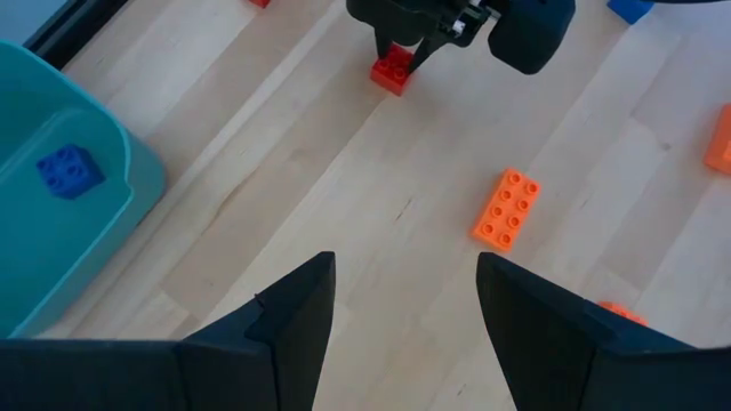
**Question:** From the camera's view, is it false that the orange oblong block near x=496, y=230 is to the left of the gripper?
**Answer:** yes

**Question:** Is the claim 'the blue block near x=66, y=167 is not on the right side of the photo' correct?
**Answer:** yes

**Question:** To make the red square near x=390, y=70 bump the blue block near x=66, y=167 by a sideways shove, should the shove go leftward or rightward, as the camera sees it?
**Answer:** leftward

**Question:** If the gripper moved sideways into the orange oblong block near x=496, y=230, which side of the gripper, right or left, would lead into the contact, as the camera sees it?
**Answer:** right

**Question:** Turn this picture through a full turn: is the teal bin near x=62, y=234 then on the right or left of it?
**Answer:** left

